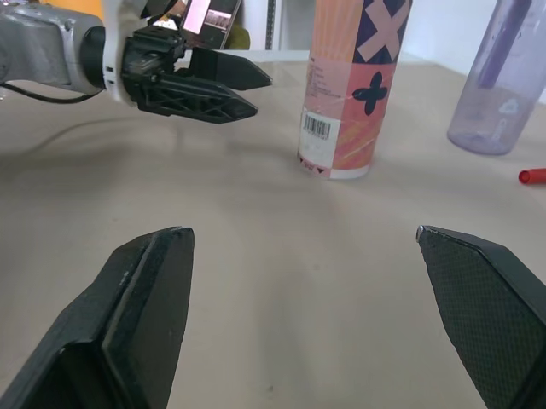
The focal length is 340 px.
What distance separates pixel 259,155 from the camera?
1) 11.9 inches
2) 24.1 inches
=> 1
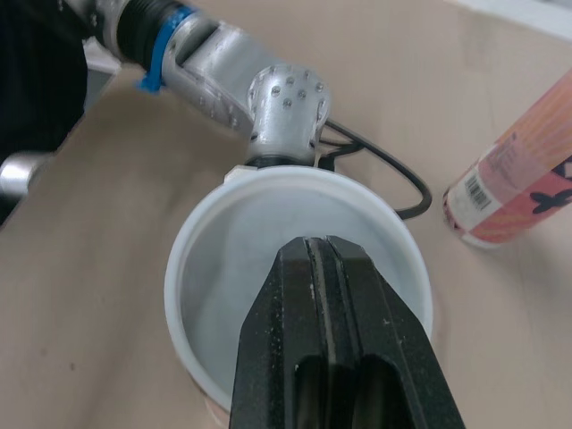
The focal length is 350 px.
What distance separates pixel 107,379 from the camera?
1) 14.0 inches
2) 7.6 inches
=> 2
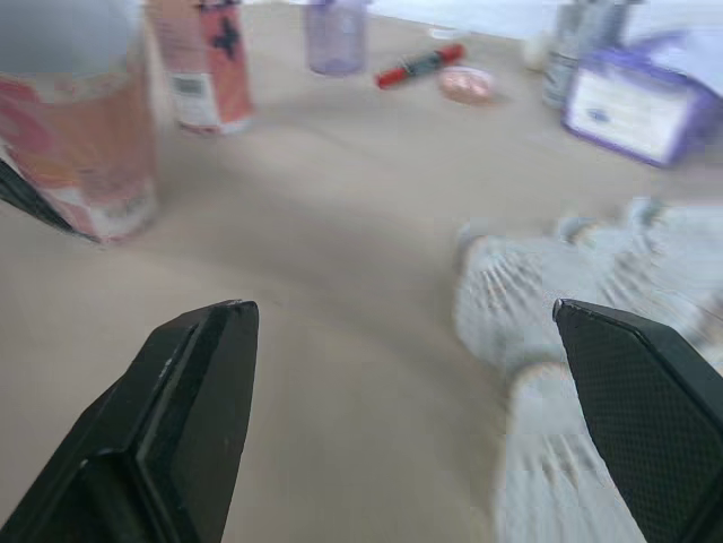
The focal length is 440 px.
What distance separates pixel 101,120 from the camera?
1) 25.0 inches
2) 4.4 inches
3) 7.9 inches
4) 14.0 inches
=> 3
